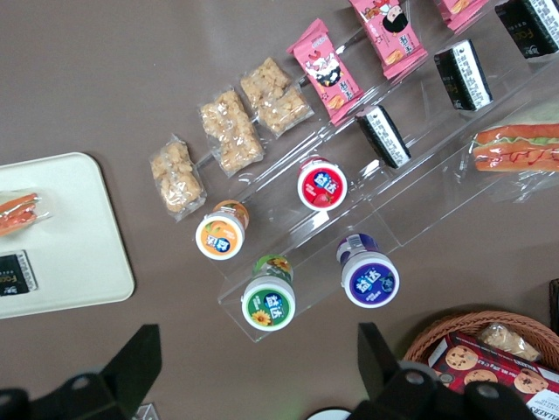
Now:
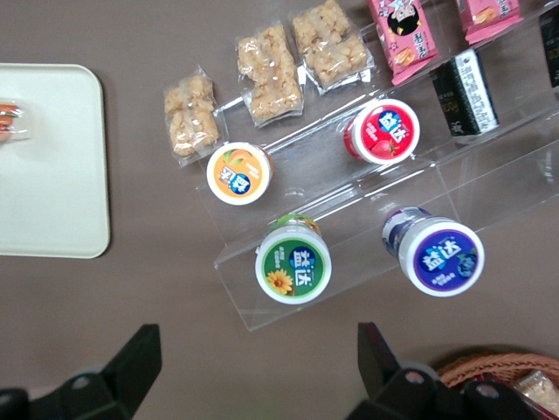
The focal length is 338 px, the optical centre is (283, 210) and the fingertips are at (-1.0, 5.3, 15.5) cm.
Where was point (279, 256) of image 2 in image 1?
[256, 302]
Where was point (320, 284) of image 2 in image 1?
[289, 315]
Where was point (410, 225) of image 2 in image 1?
[347, 259]
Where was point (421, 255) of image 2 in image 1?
[354, 283]
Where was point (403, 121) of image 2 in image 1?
[333, 177]
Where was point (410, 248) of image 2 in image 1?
[346, 279]
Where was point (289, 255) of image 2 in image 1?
[263, 300]
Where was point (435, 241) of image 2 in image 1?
[362, 273]
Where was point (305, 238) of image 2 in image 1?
[272, 287]
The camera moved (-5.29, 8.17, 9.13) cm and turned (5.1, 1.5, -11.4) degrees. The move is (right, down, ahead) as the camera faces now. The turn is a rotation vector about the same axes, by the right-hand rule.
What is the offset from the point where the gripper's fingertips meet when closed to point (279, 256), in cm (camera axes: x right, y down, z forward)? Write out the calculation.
Same point in image 1: (256, 302)
Lens distortion: small
With the camera's turn undone = (256, 302) rotated by (-5.1, -1.5, 11.4) degrees = (225, 327)
Parallax in y = 327 − 256 = 71 px
Pixels from centre = 327 − 210 = 117 px
Depth = (focal length × move down − pixels from centre × move ahead) ÷ parallax = (338 × 8.17 − 117 × 9.13) ÷ 71 = (2761.46 − 1068.21) ÷ 71 = 1693.25 ÷ 71 = 23.8 cm
Right of the camera = (x − centre x) × depth ÷ focal length = (279 − 283) × 23.8 ÷ 338 = -0.3 cm
Down from the camera = (y − centre y) × depth ÷ focal length = (256 − 210) × 23.8 ÷ 338 = 3.2 cm
Offset = (right, down, depth) − fingertips = (-0.3, 3.2, 23.8) − (-1.0, 5.3, 15.5) = (0.7, -2.1, 8.3) cm
Between the fingers? no
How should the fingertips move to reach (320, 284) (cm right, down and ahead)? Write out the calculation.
Same point in image 1: (289, 315)
Lens distortion: small
With the camera's turn undone = (289, 315) rotated by (-5.1, -1.5, 11.4) degrees = (256, 347)
Parallax in x = 256 − 320 = -64 px
Pixels from centre = 256 − 283 = -27 px
Depth = (focal length × move right − pixels from centre × move ahead) ÷ parallax = (338 × (-5.29) − (-27) × 9.13) ÷ (-64) = (-1788.02 − (-246.51)) ÷ (-64) = -1541.51 ÷ (-64) = 24.1 cm
Right of the camera = (x − centre x) × depth ÷ focal length = (320 − 283) × 24.1 ÷ 338 = 2.6 cm
Down from the camera = (y − centre y) × depth ÷ focal length = (284 − 210) × 24.1 ÷ 338 = 5.3 cm
Offset = (right, down, depth) − fingertips = (2.6, 5.3, 24.1) − (-1.0, 5.3, 15.5) = (3.6, 0.0, 8.6) cm
Between the fingers? no
